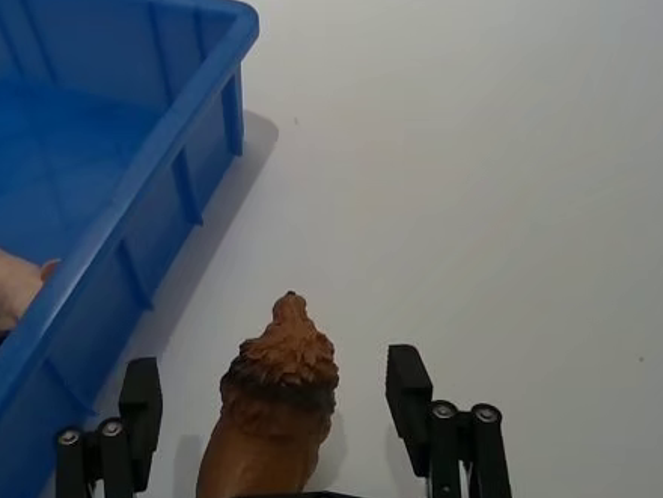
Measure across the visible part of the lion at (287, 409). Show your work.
True span ~ 3.1 cm
Edges: (220, 394), (330, 420)
Apparent span = sqrt((330 - 220)**2 + (420 - 394)**2) = 113 px
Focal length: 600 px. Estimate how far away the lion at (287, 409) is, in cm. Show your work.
Depth = focal length * true span / apparent span = 600 * 3.1 / 113 = 16.5 cm
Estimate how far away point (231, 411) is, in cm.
16.3
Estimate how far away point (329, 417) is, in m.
0.164
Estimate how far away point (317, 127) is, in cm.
31.0
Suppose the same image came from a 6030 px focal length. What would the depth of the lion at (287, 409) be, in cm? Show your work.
Depth = focal length * true span / apparent span = 6030 * 3.1 / 113 = 165.4 cm
